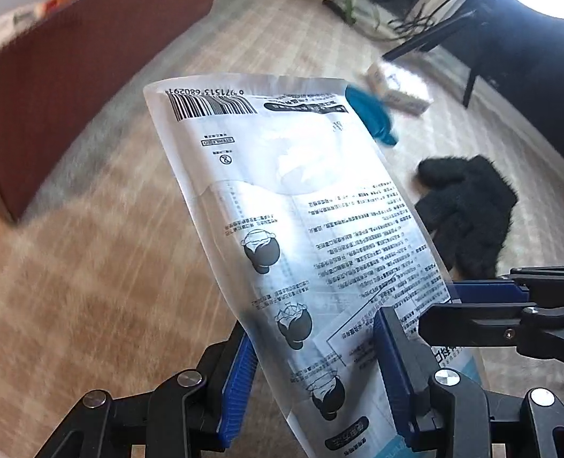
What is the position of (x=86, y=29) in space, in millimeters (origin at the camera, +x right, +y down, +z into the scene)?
(-111, -108, 132)

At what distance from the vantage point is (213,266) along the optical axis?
0.367 ft

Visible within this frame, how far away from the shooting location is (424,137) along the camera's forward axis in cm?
35.1

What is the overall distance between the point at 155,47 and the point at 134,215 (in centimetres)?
16.0

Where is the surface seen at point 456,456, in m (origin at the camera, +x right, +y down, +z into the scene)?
(0.033, 0.045, 0.046)

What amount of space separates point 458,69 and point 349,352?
2.090 feet

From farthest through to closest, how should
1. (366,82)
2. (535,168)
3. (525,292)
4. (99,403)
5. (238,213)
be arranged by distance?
(535,168), (366,82), (525,292), (238,213), (99,403)

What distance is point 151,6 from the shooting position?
186 mm

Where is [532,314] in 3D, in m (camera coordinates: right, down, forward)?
(0.091, 0.032, 0.092)

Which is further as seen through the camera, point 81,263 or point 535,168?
point 535,168

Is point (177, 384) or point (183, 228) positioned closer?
point (177, 384)

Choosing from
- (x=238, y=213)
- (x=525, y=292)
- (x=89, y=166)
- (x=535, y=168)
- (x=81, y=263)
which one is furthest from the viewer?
(x=535, y=168)

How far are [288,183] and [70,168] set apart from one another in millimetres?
149

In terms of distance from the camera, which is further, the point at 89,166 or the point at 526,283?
the point at 89,166

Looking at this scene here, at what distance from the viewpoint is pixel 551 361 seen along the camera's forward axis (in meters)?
0.261

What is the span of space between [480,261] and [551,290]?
0.405 feet

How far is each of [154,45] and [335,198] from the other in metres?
0.217

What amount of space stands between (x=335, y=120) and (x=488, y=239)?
21.8 centimetres

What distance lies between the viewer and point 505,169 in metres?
0.422

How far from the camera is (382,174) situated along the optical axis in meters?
0.164

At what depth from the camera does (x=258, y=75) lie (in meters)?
0.164

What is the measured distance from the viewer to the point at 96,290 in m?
0.155

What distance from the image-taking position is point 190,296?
0.573 ft
